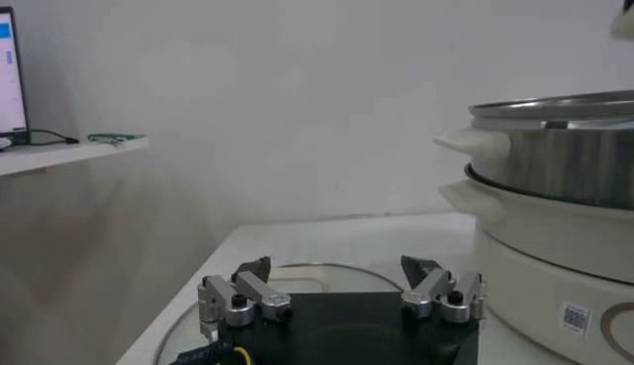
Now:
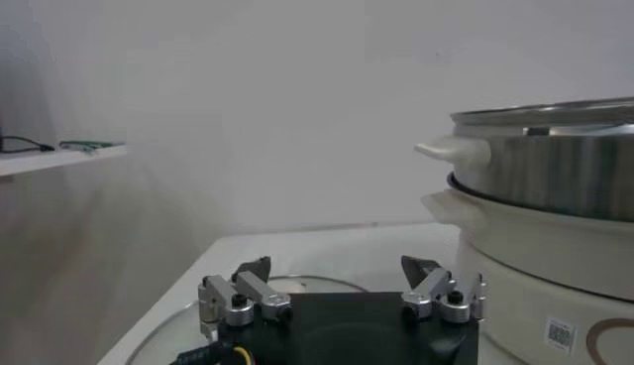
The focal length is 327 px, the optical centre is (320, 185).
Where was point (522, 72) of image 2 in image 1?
[537, 62]
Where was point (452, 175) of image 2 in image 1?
[469, 166]
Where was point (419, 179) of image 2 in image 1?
[432, 169]
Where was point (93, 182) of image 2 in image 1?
[114, 173]
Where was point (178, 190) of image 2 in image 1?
[196, 181]
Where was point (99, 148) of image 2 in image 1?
[125, 140]
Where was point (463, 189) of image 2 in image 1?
[480, 180]
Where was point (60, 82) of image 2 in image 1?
[82, 77]
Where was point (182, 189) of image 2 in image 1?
[200, 180]
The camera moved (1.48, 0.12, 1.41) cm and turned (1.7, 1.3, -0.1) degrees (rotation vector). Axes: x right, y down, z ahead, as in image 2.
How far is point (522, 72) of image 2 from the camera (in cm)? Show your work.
In image 1: (537, 62)
Lens distortion: small
With the camera's turn undone = (537, 62) rotated by (-1.7, -1.3, 0.1) degrees = (524, 75)
Disparity in y = 75 - 72 = 3 px, too small to triangulate
Estimated depth: about 59.4 cm
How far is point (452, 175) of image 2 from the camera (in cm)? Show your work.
In image 1: (469, 166)
Lens distortion: small
With the camera's turn undone = (469, 166) rotated by (-1.7, -1.3, 0.1) degrees = (460, 176)
Disparity in x = 460 - 452 = 8 px, too small to triangulate
Estimated depth: about 36.3 cm
